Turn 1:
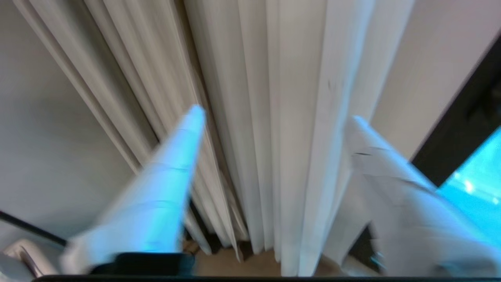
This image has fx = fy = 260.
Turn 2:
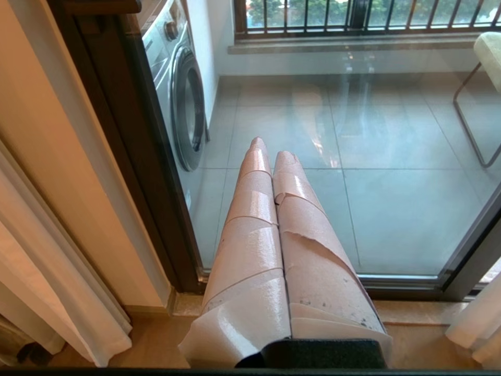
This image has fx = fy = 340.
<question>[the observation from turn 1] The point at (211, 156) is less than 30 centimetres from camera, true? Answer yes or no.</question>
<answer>No</answer>
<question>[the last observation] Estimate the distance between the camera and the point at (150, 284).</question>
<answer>95.0 centimetres</answer>
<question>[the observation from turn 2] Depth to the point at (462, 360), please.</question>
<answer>99.7 centimetres</answer>
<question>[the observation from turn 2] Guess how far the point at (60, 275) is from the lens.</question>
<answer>70.1 centimetres</answer>
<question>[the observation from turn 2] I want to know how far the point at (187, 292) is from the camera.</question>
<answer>110.9 centimetres</answer>
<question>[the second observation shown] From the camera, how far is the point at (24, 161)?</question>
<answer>66.9 centimetres</answer>
